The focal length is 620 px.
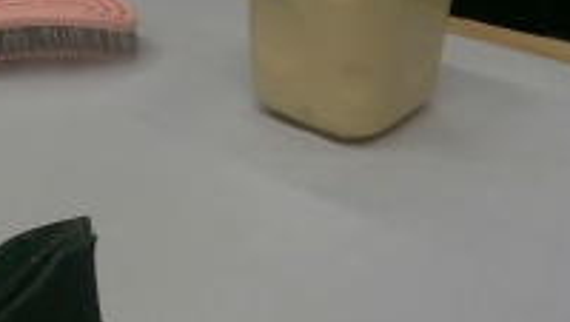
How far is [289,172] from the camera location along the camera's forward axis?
0.295 meters

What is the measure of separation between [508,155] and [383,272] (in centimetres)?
11.6

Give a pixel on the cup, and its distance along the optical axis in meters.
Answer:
(351,7), 0.278 meters

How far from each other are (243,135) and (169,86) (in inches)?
2.92

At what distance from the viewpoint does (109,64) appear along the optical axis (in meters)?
0.403

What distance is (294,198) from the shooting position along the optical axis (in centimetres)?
27.6

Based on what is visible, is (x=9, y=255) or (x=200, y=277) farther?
(x=200, y=277)

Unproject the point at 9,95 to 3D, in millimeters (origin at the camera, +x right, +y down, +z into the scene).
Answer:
(-158, -37, 361)

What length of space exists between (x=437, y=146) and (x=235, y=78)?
135 millimetres

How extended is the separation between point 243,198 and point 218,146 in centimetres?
4.8

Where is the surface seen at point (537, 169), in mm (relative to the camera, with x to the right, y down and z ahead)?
(122, 4, 298)

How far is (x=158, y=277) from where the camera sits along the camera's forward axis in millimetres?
230

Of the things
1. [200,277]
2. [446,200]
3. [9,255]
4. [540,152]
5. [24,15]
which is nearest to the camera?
[9,255]

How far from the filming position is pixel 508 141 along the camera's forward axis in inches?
12.66

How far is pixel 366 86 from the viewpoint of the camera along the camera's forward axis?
0.296 metres

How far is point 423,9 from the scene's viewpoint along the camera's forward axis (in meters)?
0.299

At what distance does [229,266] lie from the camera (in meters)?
0.235

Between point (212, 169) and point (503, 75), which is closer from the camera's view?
point (212, 169)
